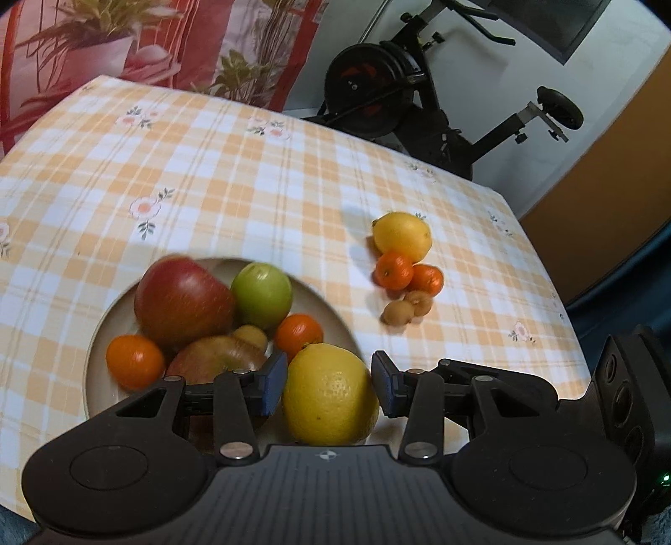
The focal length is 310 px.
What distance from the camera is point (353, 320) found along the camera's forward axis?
0.280m

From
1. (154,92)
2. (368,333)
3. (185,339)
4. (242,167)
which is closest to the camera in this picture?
(185,339)

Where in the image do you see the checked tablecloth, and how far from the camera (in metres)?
(209,168), 0.316 metres

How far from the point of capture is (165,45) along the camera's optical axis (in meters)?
0.441

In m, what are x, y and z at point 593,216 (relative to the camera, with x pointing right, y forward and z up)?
(0.754, 0.640, 0.192)

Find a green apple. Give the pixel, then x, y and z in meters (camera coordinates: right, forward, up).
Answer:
(262, 293), at (-0.044, 0.204, -0.006)

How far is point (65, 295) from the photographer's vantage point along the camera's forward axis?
182mm

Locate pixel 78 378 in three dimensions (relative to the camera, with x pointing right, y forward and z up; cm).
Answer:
(-17.4, 15.9, -6.6)

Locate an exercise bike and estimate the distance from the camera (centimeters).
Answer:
(376,96), 118.7 centimeters

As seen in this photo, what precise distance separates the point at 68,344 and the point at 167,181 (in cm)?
19.2

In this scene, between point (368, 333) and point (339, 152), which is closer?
point (368, 333)

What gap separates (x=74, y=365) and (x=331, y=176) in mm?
355

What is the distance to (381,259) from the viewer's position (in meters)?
0.307

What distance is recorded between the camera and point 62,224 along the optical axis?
20.6 centimetres

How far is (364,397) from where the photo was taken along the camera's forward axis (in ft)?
0.474

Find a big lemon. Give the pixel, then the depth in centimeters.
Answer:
(332, 397), 13.9 centimeters

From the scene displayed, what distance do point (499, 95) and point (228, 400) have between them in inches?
60.88

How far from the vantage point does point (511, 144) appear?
45.30 inches

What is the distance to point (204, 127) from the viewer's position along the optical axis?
35.6cm

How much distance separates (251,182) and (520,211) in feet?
4.570

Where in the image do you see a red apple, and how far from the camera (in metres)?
(183, 302), 0.165 metres

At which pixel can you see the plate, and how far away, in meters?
[96, 361], 0.153 meters

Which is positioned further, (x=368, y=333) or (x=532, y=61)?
(x=532, y=61)
